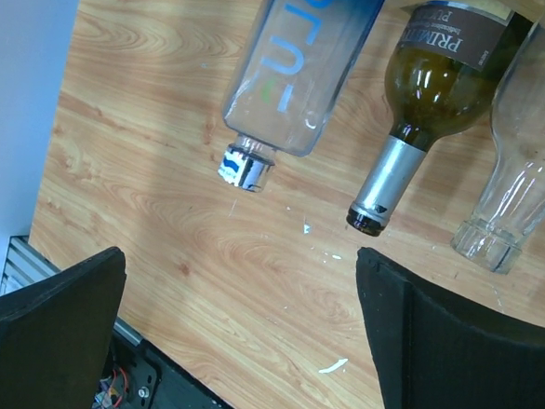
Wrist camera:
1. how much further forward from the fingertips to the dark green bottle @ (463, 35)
14.0 cm
